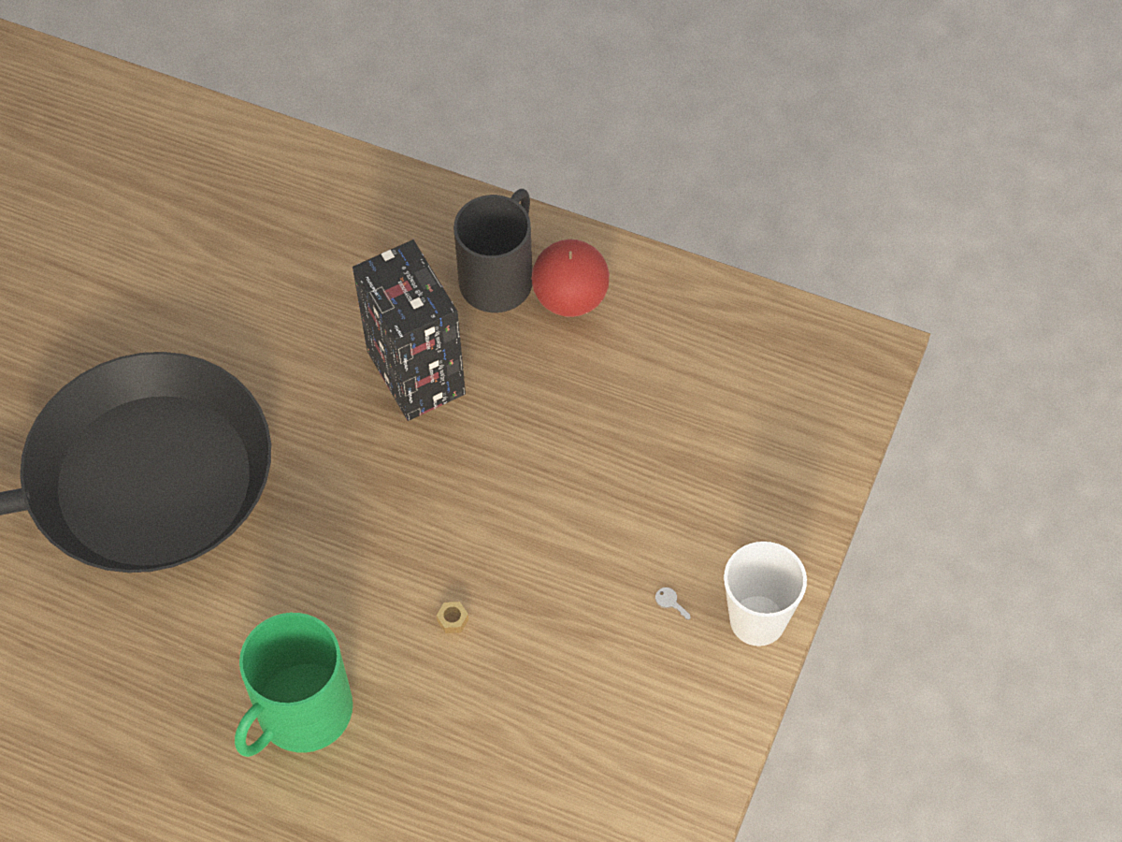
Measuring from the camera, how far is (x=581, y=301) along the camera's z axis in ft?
6.760

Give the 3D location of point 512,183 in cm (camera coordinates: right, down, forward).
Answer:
(-7.4, -36.2, 316.6)

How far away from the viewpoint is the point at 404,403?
202.1 cm

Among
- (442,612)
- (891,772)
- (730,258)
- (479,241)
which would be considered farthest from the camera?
(730,258)

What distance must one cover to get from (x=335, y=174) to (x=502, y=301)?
0.251 meters

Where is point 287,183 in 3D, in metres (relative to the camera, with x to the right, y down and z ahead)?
(-0.289, -0.251, 2.193)

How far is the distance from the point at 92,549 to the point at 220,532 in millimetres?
122

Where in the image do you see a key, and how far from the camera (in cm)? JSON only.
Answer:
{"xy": [669, 601], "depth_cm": 194.9}

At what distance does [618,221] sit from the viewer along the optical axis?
10.271ft

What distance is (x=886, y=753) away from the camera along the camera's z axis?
8.904 ft

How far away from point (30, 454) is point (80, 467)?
0.054m

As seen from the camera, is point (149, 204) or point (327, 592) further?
point (149, 204)

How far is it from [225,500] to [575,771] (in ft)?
1.425

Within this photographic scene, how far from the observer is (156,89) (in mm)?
2256

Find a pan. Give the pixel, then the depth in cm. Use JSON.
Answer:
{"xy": [144, 462], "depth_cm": 202.6}

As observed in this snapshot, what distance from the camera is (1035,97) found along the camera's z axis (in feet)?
10.624

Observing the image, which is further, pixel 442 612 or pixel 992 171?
pixel 992 171

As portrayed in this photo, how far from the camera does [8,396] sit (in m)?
2.069

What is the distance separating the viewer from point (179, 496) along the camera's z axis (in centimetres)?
200.7
